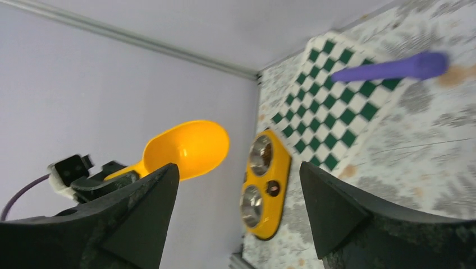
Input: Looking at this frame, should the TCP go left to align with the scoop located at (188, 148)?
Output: Yes.
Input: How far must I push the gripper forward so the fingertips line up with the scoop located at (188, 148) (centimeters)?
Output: 8.4 centimeters.
